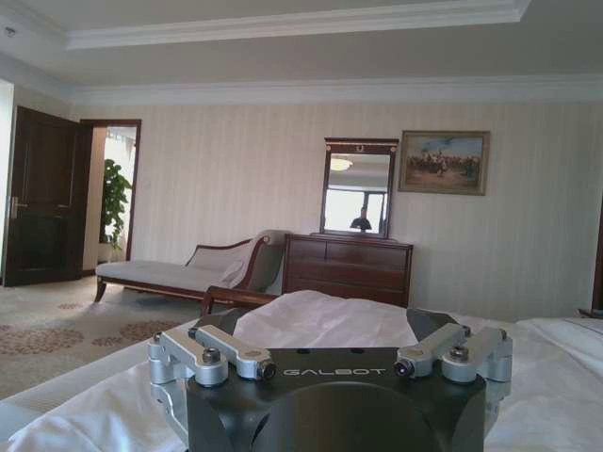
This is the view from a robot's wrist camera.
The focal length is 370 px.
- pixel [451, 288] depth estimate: 3.44 m.
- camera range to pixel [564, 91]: 3.22 m.
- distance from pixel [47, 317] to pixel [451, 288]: 3.50 m.
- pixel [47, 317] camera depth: 3.01 m.
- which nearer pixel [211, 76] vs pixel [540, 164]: Pixel [540, 164].
